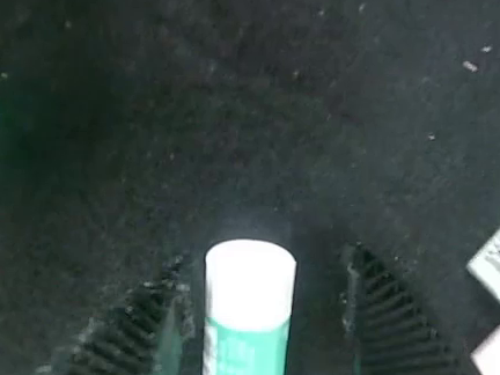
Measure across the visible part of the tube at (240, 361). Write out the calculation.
True span ≈ 1.9 cm
Endpoints: (203, 360), (285, 364)
Apparent span = sqrt((285 - 203)^2 + (364 - 360)^2) = 82 px
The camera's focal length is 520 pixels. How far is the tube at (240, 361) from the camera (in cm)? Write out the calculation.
Depth = focal length * true span / apparent span = 520 * 1.9 / 82 = 12.0 cm
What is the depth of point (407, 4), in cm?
11.2
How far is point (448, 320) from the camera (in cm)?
13.8
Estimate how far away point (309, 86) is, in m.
0.117
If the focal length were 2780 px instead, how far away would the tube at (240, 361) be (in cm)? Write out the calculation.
Depth = focal length * true span / apparent span = 2780 * 1.9 / 82 = 64.4 cm
